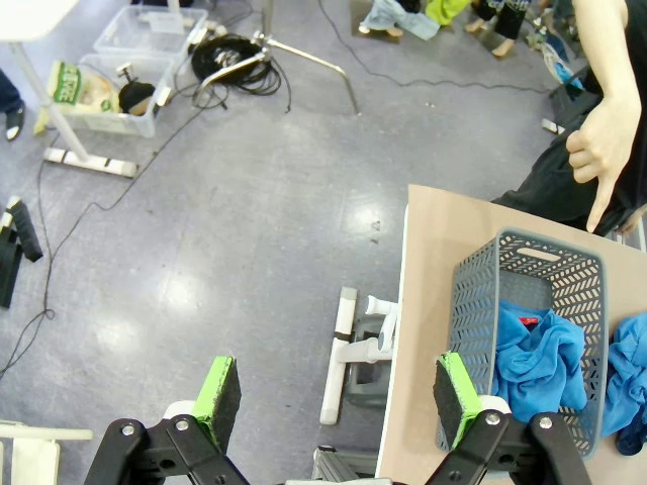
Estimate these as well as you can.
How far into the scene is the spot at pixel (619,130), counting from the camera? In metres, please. 0.330 metres.
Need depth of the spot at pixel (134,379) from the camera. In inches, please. 45.0 inches.
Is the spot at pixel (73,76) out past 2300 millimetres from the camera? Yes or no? No.
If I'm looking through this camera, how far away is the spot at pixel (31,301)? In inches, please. 44.9 inches.
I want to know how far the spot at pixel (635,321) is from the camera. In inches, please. 19.1 inches.
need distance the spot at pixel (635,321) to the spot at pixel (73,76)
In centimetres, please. 201.3 centimetres.
